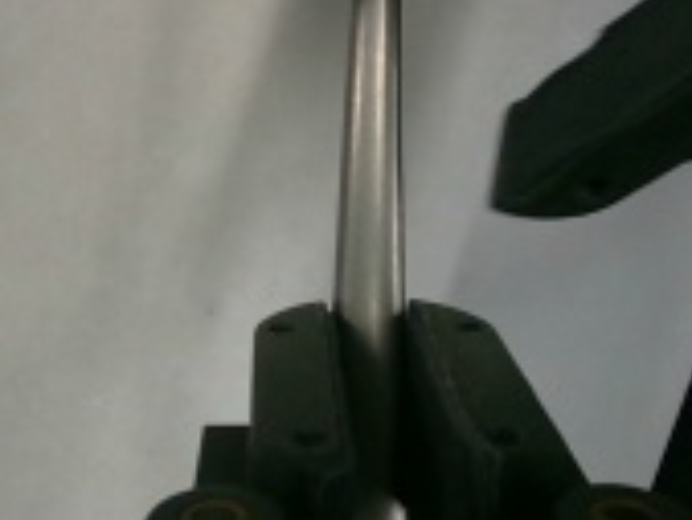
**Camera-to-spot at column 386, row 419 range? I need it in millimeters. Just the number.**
88

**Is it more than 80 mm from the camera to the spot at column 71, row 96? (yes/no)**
Yes

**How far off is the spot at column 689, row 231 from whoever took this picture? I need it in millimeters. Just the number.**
169

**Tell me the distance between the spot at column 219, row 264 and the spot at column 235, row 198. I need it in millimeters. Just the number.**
11

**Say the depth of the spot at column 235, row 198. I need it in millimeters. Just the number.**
151

